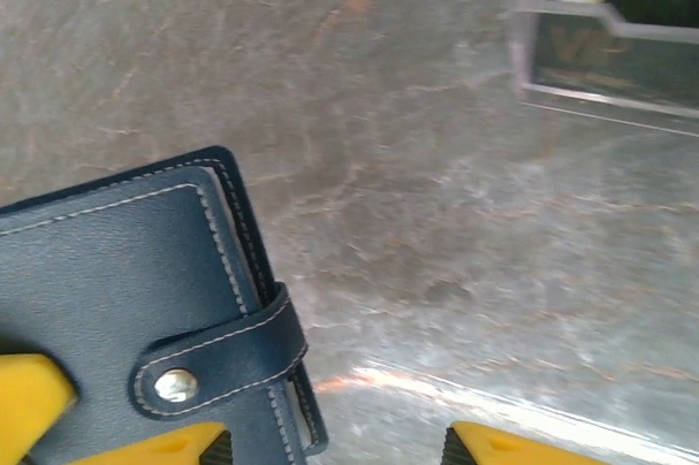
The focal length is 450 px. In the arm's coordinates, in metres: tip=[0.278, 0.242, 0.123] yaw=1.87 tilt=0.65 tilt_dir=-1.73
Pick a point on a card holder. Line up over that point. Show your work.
Card holder: pixel (131, 276)
Spot straight below the gripper: (486, 321)
Error right in the picture ≈ -0.054 m
Error up in the picture ≈ 0.031 m
Picture right, in the arm's axes = (cos(yaw), sin(yaw)) = (cos(1.87), sin(1.87)) = (-0.295, 0.956)
Picture up, in the arm's axes = (-sin(yaw), cos(yaw)) = (-0.956, -0.295)
Move = error right × picture right + error up × picture up = -0.054 × (-0.295, 0.956) + 0.031 × (-0.956, -0.295) = (-0.014, -0.061) m
Goal = tip + move = (0.278, 0.242) + (-0.014, -0.061) = (0.264, 0.181) m
Length of the move = √((-0.014)² + (-0.061)²) = 0.063 m
Already lined up (within 0.02 m)? 0.063 ≥ 0.02, so no
